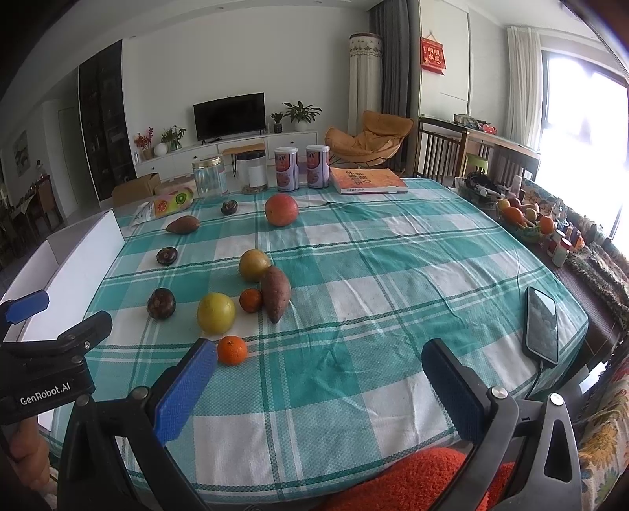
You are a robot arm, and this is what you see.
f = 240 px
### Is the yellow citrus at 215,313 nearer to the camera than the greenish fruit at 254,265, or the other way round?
yellow citrus

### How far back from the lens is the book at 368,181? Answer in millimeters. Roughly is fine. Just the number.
645

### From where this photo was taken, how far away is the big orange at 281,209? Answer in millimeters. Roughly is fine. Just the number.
457

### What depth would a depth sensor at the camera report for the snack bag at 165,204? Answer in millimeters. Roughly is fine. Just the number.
559

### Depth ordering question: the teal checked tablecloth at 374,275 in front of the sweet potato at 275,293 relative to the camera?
no

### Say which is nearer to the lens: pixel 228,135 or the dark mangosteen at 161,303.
dark mangosteen at 161,303

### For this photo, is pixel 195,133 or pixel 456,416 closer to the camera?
pixel 456,416

